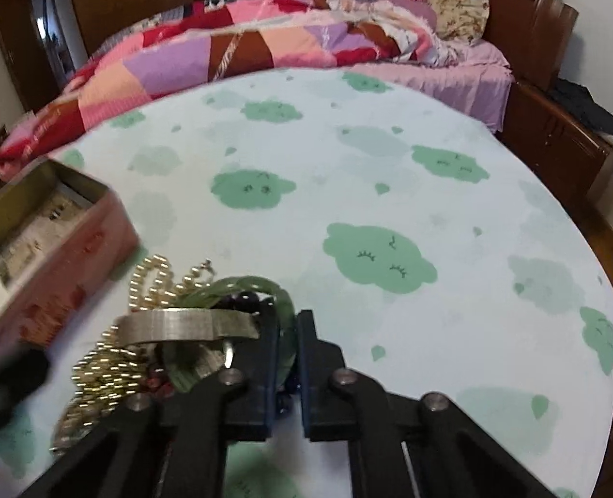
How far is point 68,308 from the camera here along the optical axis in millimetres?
138

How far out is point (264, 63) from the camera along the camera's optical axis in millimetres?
704

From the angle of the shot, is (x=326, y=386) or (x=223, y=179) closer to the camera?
(x=326, y=386)

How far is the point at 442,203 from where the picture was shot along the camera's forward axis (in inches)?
7.84

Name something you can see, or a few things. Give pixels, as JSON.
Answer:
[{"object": "green bangle", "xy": [282, 296]}]

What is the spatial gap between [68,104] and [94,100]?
0.119 metres

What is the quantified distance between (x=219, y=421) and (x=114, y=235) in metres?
0.154

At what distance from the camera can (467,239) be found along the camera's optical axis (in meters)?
0.179

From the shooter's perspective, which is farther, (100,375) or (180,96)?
(180,96)

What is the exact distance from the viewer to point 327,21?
2.758 feet

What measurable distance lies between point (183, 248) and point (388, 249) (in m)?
0.131

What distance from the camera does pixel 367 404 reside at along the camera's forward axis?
68 millimetres

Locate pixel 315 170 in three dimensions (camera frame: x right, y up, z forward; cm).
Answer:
(0.8, 6.1, 22.5)

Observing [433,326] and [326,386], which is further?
[433,326]

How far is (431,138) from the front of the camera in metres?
0.248

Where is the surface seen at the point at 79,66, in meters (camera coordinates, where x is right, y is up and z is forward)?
(-3.176, 2.630, 2.674)

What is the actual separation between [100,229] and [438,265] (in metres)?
0.209

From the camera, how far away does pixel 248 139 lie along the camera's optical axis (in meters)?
0.257
